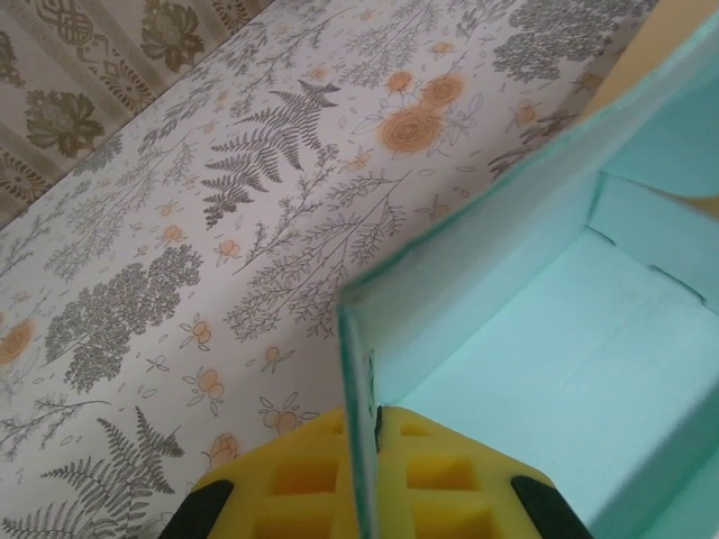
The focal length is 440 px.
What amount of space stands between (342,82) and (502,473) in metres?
0.353

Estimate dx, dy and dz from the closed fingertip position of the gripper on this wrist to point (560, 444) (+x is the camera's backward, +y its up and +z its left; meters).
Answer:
(-0.086, -0.038, -0.079)

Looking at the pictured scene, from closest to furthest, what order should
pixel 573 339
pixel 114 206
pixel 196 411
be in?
1. pixel 573 339
2. pixel 196 411
3. pixel 114 206

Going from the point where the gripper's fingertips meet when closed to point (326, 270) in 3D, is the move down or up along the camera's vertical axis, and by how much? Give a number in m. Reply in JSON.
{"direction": "up", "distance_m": 0.034}

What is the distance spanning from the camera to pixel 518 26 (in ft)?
1.087

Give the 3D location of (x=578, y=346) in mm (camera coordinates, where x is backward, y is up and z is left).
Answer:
(-198, -35, -98)

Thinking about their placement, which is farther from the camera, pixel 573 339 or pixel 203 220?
pixel 203 220

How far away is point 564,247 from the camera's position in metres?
0.223

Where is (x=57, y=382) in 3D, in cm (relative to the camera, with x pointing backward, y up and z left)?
(-29.4, -7.6, 20.8)

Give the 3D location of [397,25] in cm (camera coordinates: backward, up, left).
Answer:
(-38.0, 21.4, -3.0)

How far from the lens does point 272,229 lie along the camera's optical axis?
304mm

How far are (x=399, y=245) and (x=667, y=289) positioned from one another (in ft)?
0.454

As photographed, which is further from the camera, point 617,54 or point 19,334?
point 19,334

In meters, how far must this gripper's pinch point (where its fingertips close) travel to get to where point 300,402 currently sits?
0.151

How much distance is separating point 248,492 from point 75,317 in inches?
12.80

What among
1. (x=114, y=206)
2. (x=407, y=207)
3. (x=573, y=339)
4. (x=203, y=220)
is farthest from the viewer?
(x=114, y=206)

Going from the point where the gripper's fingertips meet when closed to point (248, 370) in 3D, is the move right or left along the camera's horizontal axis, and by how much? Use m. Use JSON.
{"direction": "left", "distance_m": 0.069}

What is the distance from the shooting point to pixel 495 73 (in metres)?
0.314

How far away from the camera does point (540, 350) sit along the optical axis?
0.662 feet

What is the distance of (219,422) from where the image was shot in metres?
0.244

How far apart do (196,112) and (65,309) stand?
0.673 feet

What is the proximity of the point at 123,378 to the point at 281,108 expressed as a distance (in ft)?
0.792

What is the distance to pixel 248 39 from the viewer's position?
0.445 meters

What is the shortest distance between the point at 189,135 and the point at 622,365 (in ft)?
1.229

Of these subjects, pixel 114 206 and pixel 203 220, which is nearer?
pixel 203 220

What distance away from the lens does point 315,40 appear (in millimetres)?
407

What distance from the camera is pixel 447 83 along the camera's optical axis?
0.323 metres
